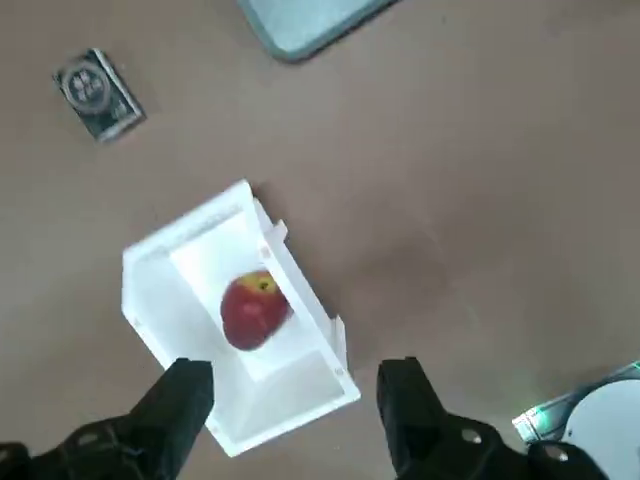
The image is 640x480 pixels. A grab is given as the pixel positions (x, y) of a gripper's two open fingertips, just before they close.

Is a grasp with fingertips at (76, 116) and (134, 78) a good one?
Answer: Yes

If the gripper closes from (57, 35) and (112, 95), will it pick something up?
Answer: No

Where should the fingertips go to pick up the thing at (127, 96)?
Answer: [[73, 116], [137, 77]]

